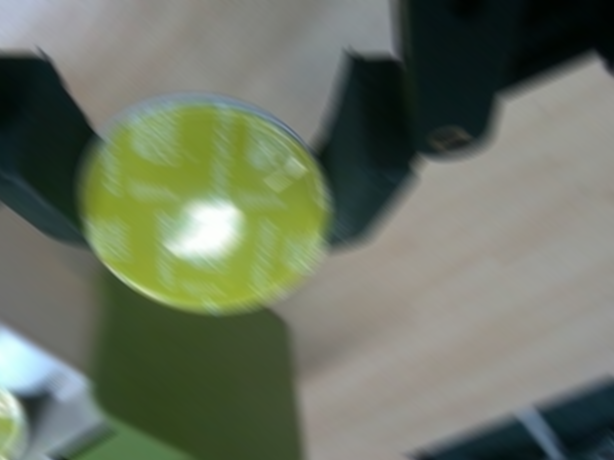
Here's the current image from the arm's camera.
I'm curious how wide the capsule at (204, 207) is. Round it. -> approx. 2 inches
